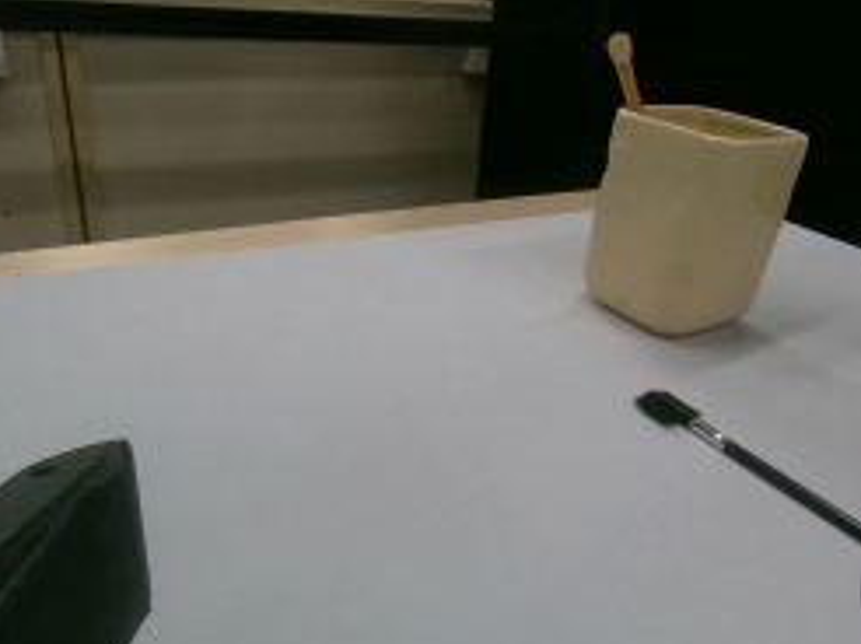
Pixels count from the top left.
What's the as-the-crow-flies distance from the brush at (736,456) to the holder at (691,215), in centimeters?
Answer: 13 cm
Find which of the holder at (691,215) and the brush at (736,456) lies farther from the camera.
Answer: the holder
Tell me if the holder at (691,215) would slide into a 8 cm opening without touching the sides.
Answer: no
